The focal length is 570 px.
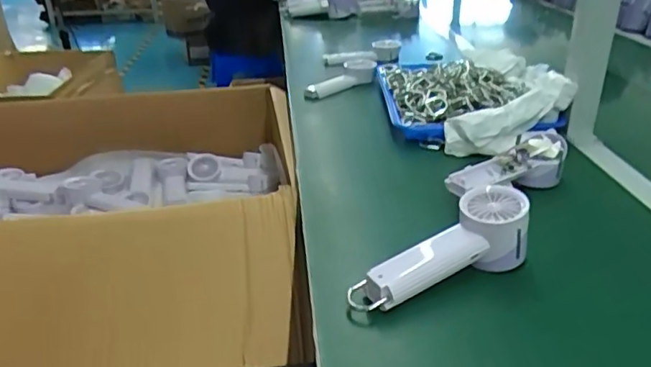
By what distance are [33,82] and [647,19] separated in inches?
71.67

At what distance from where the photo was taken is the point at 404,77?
984 mm

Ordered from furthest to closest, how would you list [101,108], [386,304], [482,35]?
[482,35] > [101,108] > [386,304]

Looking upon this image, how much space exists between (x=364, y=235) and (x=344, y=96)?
0.374 m

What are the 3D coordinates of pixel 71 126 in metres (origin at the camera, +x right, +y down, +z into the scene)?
(-0.485, -0.109, 1.083)

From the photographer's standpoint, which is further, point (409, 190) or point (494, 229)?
point (409, 190)

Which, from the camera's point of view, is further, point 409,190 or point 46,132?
point 46,132

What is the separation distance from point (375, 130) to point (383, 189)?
12.4 cm

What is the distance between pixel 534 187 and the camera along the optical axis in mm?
694

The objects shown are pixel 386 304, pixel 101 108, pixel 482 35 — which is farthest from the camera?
pixel 482 35

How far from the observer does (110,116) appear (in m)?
1.071

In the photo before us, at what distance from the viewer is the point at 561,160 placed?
690 millimetres

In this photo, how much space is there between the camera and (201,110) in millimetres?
1080

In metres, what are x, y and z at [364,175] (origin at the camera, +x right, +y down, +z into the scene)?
(0.056, -0.011, 0.817)

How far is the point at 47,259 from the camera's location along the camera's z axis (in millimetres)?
705

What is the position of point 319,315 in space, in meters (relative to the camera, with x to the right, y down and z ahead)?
(-0.006, 0.135, 0.580)

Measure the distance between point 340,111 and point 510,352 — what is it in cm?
59.3

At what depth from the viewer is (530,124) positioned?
801mm

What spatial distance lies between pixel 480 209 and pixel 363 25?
4.164 feet

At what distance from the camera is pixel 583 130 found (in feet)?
2.695

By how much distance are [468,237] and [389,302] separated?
0.101 meters

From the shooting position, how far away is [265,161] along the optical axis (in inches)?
45.51

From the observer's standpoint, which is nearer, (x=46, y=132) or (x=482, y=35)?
(x=46, y=132)
